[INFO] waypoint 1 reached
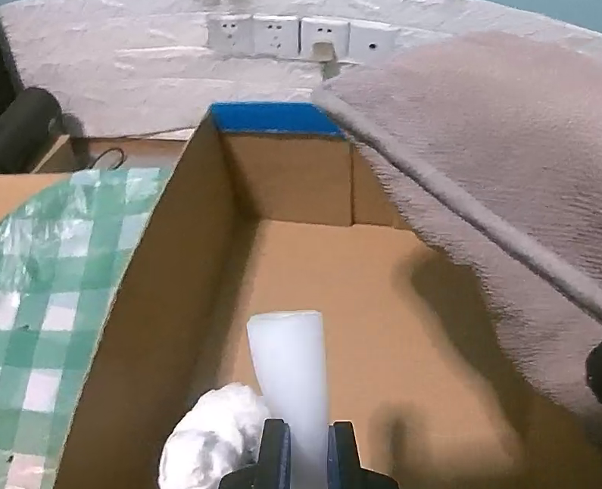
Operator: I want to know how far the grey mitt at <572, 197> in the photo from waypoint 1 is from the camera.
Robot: 10.5 centimeters
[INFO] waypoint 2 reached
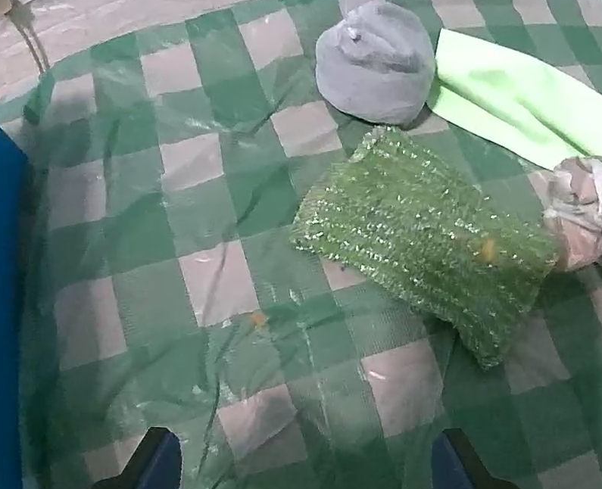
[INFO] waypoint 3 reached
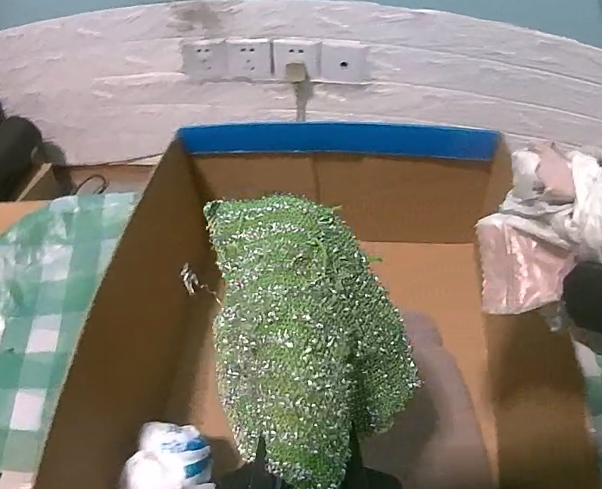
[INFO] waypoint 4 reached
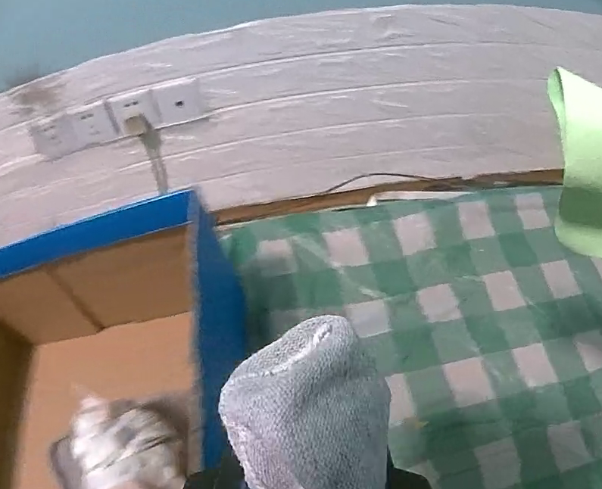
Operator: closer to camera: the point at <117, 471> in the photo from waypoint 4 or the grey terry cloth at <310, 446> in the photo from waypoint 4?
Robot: the grey terry cloth at <310, 446> in the photo from waypoint 4
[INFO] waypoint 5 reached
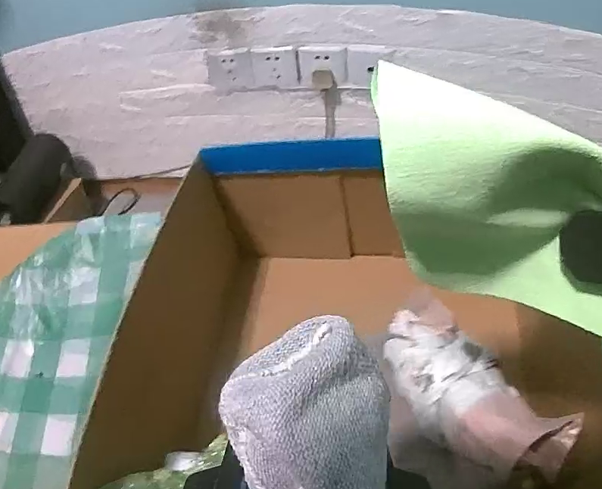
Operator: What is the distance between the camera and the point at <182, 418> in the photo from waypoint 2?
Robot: 16.1 centimeters
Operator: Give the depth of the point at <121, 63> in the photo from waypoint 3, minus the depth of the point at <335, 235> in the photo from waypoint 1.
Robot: 47.1 centimeters
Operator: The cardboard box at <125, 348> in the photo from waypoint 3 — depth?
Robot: 24.3 centimeters
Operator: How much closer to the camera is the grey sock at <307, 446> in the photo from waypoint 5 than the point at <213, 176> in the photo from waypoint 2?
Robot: 13.9 centimeters
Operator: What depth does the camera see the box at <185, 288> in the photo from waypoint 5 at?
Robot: 28.9 centimeters
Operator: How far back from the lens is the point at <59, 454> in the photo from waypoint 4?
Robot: 25.6 centimeters
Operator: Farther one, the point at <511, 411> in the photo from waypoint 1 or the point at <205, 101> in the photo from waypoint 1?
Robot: the point at <205, 101> in the photo from waypoint 1
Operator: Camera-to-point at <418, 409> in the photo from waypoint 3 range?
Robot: 27.8 centimeters
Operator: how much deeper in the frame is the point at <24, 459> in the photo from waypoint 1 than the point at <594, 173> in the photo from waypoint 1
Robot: 15.7 centimeters
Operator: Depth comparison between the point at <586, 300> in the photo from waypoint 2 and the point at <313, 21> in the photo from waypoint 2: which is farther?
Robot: the point at <313, 21> in the photo from waypoint 2
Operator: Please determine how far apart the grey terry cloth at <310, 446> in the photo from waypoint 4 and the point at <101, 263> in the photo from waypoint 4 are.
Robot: 26.1 centimeters
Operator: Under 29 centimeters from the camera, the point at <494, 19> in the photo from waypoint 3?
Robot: no
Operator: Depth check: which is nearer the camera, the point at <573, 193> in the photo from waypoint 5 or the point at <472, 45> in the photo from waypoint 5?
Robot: the point at <573, 193> in the photo from waypoint 5
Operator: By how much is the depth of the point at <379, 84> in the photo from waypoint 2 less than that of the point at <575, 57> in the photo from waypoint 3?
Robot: 48.4 centimeters
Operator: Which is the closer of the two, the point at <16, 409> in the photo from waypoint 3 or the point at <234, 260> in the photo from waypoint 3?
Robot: the point at <234, 260> in the photo from waypoint 3
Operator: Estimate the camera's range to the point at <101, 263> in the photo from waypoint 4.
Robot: 29.7 centimeters
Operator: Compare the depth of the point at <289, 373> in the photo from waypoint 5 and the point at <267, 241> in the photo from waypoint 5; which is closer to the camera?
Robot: the point at <289, 373> in the photo from waypoint 5
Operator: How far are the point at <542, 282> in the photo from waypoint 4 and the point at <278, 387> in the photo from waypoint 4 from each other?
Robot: 34.0 centimeters
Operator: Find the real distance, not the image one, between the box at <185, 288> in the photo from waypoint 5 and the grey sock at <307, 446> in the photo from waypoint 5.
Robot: 22.6 centimeters
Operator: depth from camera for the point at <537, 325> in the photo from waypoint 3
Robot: 21.6 centimeters
